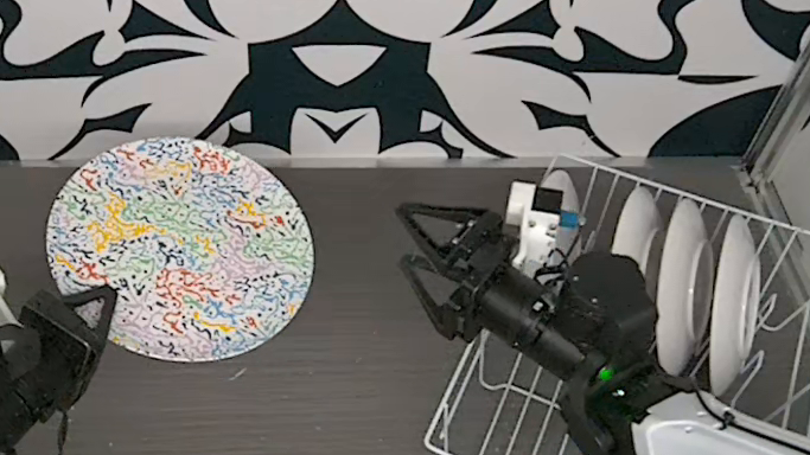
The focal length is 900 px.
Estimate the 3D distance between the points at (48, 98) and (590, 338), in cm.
81.2
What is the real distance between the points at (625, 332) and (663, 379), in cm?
7.7
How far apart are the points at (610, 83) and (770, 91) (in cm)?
20.2
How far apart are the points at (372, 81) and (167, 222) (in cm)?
41.7
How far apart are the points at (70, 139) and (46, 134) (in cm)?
3.5
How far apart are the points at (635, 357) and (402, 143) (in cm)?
62.8
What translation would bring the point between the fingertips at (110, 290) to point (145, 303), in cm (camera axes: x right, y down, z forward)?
3.1, 1.2, 0.3
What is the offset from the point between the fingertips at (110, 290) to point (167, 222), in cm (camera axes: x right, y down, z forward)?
4.3, -6.5, 5.9
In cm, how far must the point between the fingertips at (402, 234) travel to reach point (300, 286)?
12.0
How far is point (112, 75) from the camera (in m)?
1.166
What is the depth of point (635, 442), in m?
0.649
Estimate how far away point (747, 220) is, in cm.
104.3
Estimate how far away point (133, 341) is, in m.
0.799
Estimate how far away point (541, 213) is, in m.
0.794
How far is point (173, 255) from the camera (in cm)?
86.1
